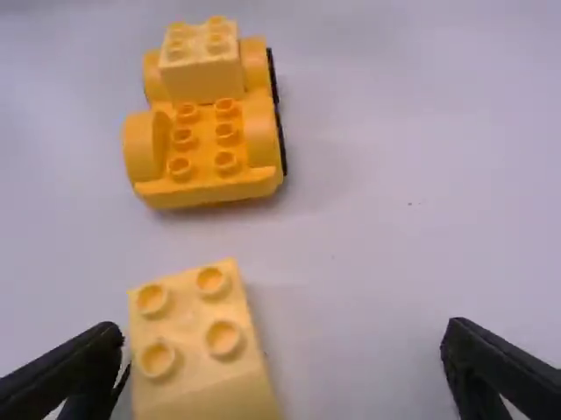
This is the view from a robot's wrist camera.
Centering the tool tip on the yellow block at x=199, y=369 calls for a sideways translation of 0.8 inches left.
